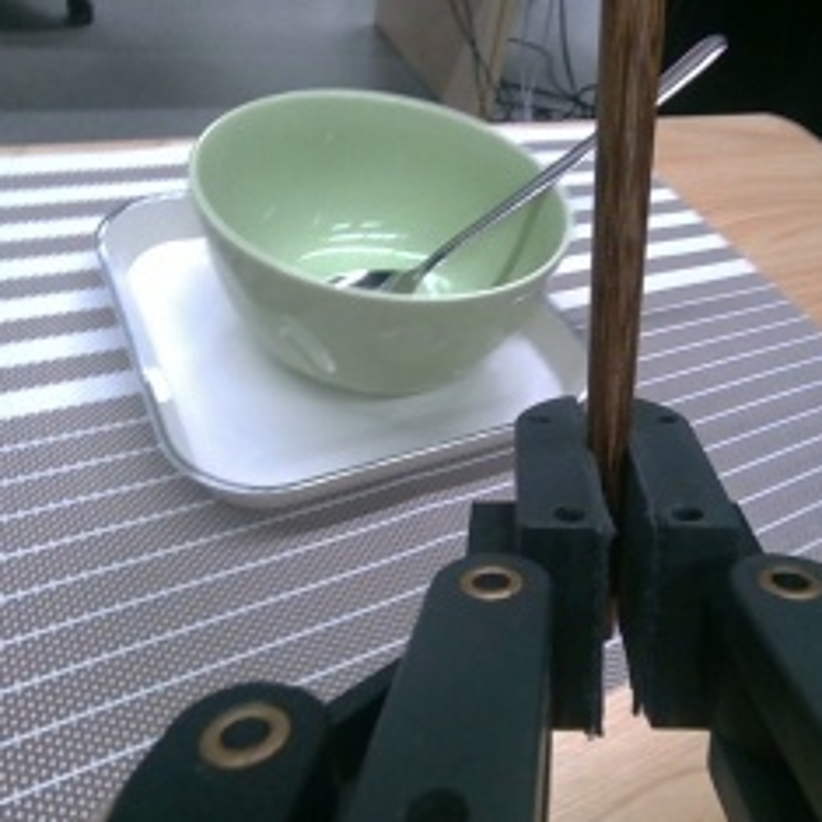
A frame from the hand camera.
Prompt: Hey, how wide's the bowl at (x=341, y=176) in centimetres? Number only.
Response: 11.4

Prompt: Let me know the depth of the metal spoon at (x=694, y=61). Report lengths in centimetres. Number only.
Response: 26.5

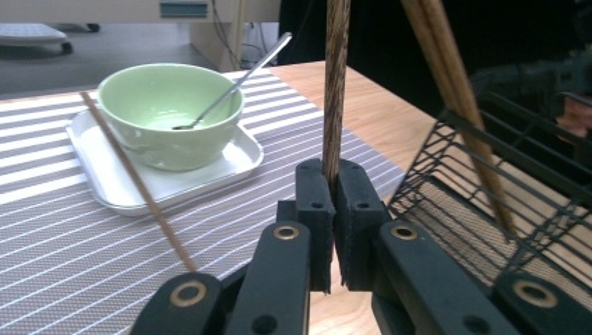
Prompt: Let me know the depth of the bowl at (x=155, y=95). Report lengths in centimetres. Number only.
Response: 30.4

